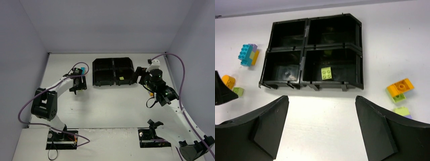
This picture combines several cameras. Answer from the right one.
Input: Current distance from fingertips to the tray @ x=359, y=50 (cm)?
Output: 31.1
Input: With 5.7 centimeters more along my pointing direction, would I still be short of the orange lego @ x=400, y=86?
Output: Yep
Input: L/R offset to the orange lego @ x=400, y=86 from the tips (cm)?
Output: 21.5 right
